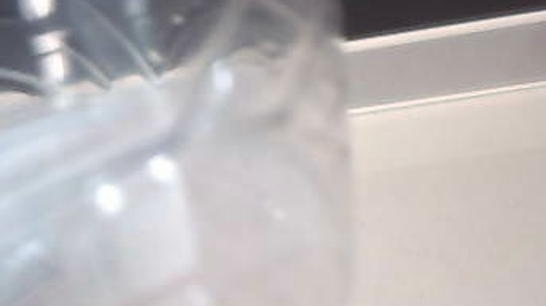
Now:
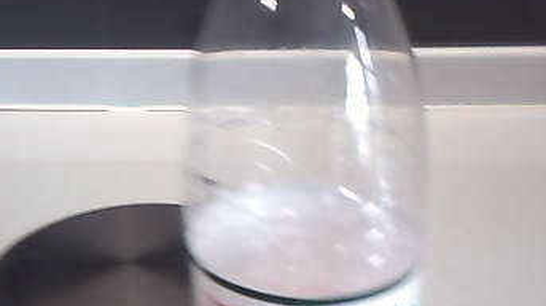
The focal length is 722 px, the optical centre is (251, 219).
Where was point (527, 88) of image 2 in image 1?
[503, 66]
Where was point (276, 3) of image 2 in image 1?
out of view
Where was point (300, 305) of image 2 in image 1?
out of view
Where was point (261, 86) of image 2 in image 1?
out of view
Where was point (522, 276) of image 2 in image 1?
out of view
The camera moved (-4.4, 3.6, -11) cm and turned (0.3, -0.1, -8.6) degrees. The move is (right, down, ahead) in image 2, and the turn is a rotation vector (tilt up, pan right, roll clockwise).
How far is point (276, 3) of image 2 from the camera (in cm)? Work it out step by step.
Match in image 1: out of view, so can't triangulate
Estimated depth ≈ 15.4 cm
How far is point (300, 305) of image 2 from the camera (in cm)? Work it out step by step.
Match in image 1: out of view, so can't triangulate
Estimated depth ≈ 17.2 cm
